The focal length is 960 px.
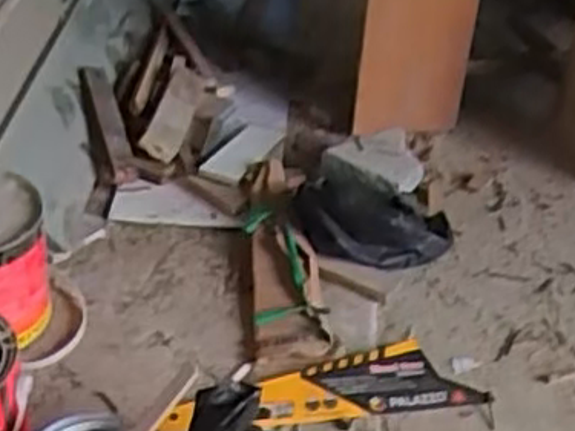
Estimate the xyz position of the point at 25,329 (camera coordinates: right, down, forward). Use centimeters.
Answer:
(-29.1, 12.7, 112.2)

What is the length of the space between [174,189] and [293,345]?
1.128 feet

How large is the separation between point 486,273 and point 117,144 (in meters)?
0.53

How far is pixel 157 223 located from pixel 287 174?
198mm

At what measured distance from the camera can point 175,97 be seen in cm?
142.7

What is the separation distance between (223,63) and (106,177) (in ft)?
1.28

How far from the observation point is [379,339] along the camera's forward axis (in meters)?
1.17

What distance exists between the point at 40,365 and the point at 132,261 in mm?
202

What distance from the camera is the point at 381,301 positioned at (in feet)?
3.96

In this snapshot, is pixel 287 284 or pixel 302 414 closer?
pixel 302 414

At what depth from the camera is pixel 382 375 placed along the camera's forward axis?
109.5cm

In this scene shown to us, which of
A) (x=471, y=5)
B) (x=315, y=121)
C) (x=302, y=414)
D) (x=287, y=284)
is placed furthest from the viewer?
(x=315, y=121)

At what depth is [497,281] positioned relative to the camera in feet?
4.11

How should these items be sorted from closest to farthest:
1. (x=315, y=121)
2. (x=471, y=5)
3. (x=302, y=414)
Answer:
(x=302, y=414) → (x=471, y=5) → (x=315, y=121)

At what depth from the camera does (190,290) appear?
1.22 m

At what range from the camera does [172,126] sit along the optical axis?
1.37m

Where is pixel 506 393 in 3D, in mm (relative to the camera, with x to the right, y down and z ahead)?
(254, 207, 1095)

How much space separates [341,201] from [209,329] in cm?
23.1

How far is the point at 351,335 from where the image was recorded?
1.17 m

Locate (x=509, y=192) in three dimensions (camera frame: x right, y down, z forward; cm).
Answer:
(33.2, -3.5, 141.7)

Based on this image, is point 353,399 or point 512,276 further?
point 512,276

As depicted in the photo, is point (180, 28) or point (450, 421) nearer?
point (450, 421)

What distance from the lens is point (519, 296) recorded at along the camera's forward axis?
122.8 cm
